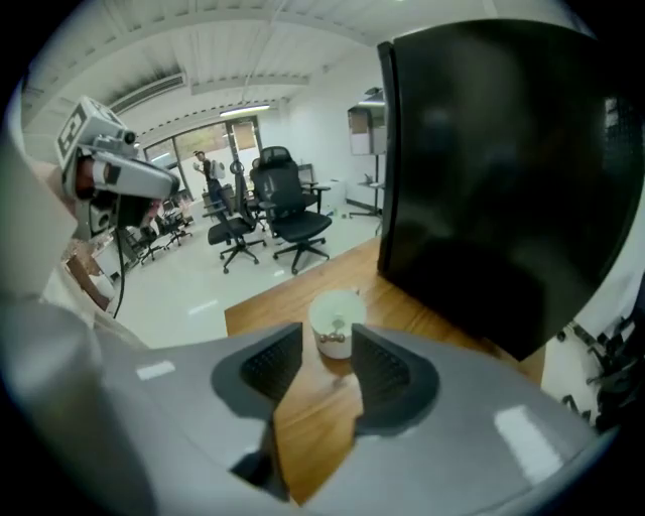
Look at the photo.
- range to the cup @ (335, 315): 20.0 centimetres
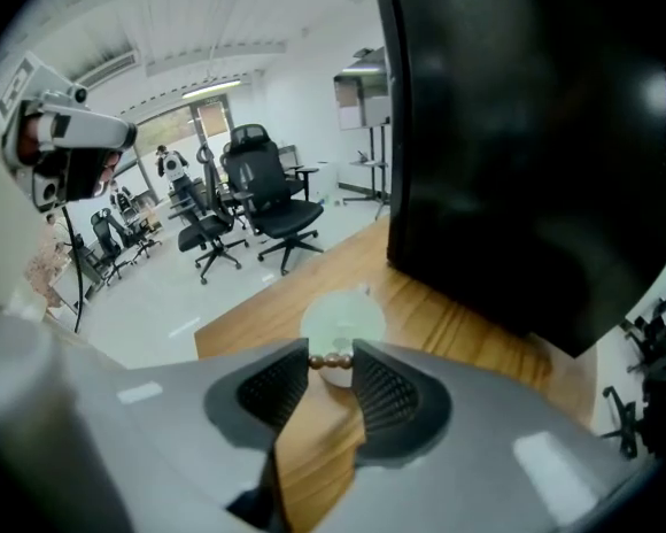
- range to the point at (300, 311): 28.2 centimetres
